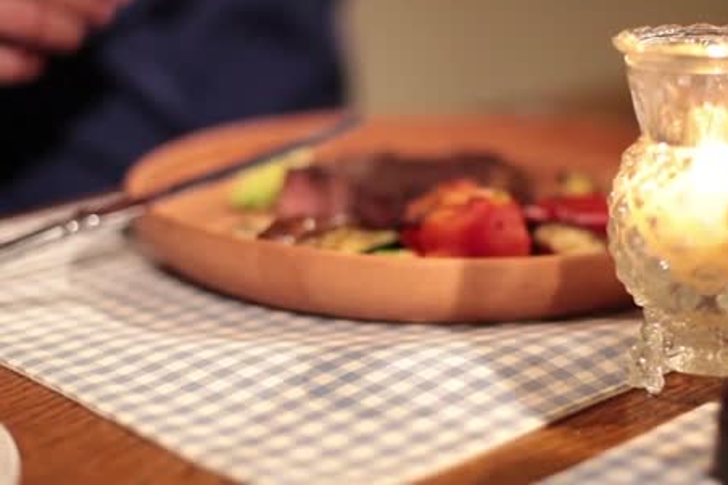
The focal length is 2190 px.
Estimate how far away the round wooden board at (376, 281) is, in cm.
78.2
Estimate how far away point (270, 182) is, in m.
0.927
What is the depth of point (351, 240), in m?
0.828
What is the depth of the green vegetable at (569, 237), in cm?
81.5
